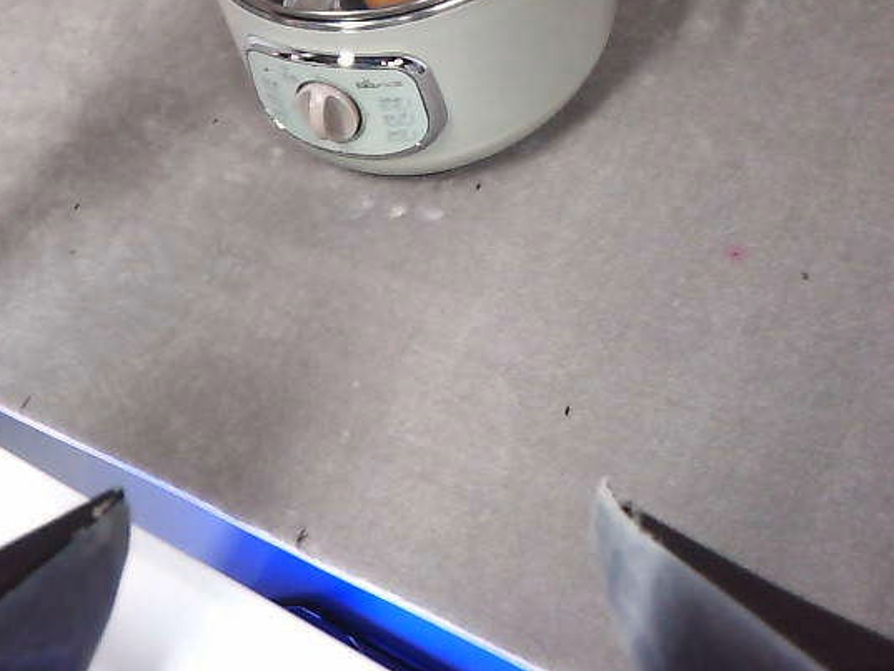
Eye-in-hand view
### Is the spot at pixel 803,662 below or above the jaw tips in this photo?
below

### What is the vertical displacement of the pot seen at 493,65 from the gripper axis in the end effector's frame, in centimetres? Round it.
up by 8

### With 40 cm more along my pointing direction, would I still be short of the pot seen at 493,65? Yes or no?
no

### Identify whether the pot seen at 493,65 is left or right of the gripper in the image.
right

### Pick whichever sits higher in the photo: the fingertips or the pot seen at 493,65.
the pot seen at 493,65

